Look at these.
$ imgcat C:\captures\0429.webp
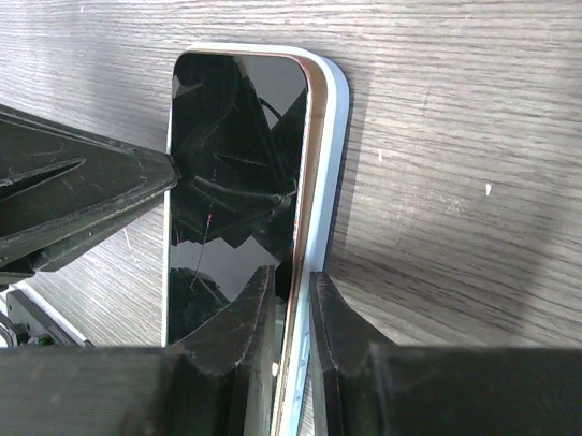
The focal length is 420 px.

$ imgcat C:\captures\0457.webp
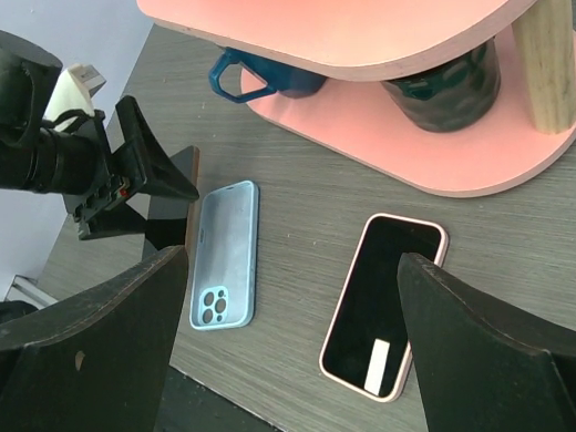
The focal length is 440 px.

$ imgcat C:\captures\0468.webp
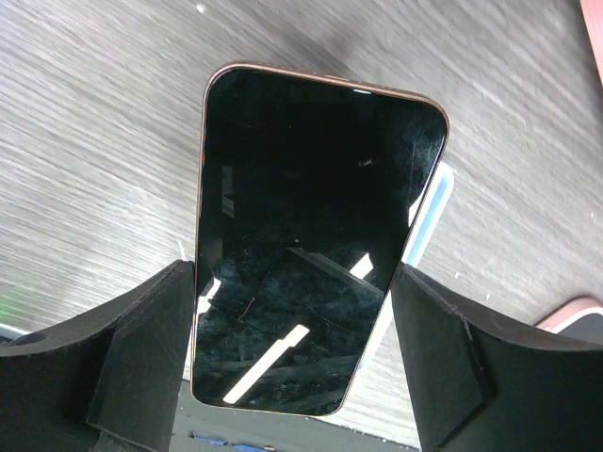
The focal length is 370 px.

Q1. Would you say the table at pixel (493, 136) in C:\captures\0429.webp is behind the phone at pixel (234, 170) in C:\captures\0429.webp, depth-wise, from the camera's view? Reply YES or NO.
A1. NO

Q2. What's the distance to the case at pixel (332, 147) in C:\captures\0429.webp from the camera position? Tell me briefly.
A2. Depth: 133 millimetres.

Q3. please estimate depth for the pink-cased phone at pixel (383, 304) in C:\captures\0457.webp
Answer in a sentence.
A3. The depth is 359 millimetres.

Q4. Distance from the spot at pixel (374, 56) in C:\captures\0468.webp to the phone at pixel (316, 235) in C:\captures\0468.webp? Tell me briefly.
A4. roughly 87 millimetres

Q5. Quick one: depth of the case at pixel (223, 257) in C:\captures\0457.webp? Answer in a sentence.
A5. That's 493 millimetres.

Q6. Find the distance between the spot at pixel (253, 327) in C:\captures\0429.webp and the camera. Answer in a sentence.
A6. It's 91 millimetres away.

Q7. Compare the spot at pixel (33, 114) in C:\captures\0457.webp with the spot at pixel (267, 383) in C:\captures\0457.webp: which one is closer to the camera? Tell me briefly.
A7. Should be the spot at pixel (33, 114) in C:\captures\0457.webp.

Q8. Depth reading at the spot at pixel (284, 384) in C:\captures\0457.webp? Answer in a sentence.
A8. It's roughly 399 millimetres from the lens.

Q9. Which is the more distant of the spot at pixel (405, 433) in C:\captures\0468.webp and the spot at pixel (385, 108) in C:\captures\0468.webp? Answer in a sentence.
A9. That would be the spot at pixel (405, 433) in C:\captures\0468.webp.

